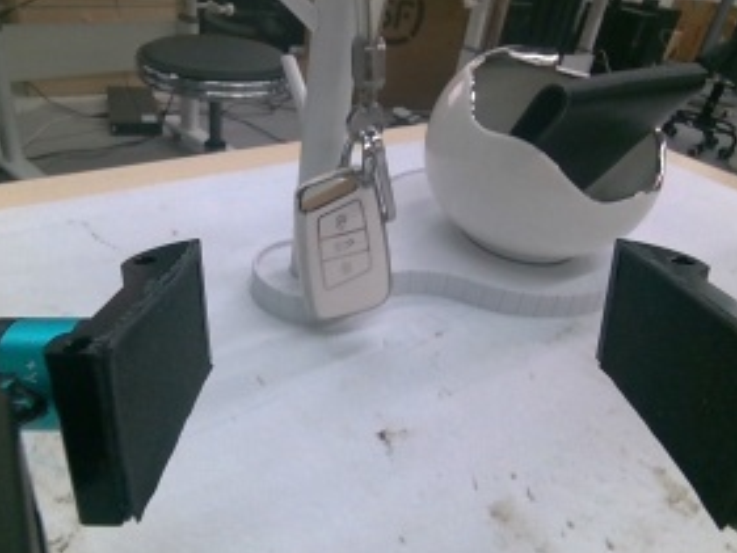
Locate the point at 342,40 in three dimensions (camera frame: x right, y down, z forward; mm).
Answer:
(-11, -96, 229)

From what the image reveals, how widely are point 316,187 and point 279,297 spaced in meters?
0.064

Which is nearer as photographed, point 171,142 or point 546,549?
point 546,549

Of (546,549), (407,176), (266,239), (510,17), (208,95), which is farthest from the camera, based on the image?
(510,17)

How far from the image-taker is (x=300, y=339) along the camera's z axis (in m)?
0.265

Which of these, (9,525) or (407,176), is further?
(407,176)

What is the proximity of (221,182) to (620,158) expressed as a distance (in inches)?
10.00

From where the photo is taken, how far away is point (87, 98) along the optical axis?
2.213 meters

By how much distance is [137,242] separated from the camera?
1.023 ft

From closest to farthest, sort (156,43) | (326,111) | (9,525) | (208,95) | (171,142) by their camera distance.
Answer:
(9,525) → (326,111) → (208,95) → (156,43) → (171,142)

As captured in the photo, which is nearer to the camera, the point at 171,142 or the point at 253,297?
the point at 253,297

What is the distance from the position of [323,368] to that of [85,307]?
0.377 feet

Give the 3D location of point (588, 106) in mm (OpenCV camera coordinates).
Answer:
(103, -80, 266)

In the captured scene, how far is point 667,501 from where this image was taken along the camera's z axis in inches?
8.64

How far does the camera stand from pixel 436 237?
342 millimetres

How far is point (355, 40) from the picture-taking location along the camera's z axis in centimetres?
22.6

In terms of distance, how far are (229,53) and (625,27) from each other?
3.109m

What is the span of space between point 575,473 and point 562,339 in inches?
3.51

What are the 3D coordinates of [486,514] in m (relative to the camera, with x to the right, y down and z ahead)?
(0.041, 0.084, 0.201)

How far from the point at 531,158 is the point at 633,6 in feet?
12.661

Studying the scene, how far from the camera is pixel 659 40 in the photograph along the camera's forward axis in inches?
140.54

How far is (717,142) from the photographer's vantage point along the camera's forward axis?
9.176ft

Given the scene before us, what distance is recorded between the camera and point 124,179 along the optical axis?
374 millimetres
